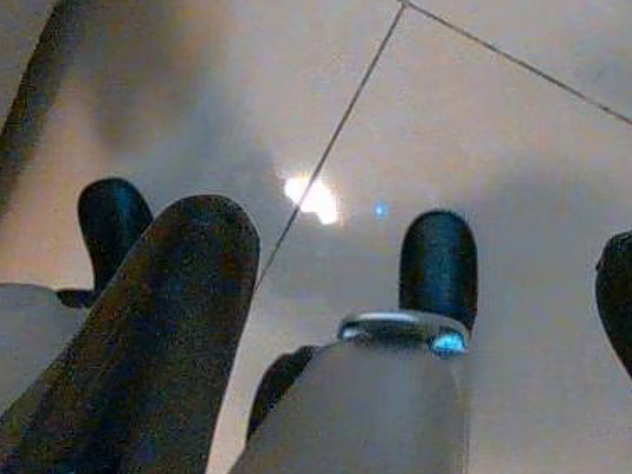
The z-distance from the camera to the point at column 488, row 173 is 61.0 cm.
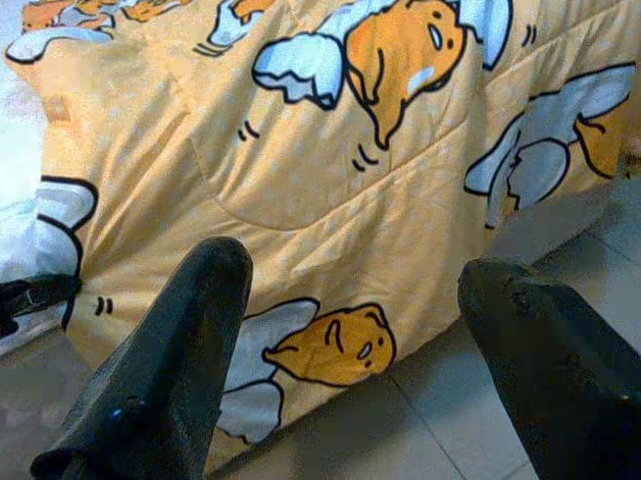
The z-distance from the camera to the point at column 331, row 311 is 48.0 cm.
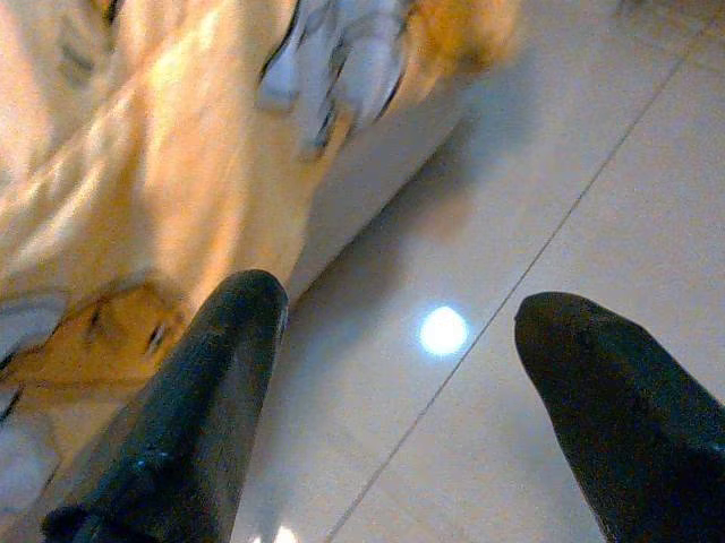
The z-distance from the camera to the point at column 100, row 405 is 38.3 cm.
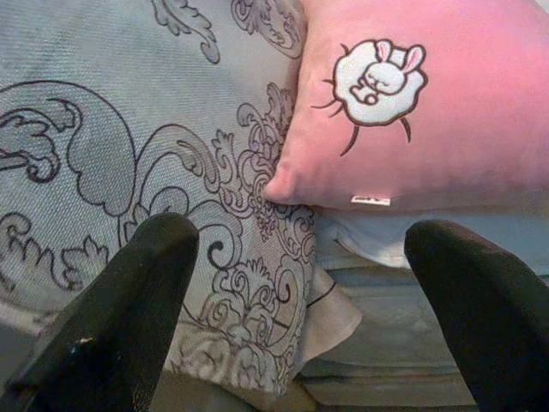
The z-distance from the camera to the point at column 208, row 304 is 22.1 cm.
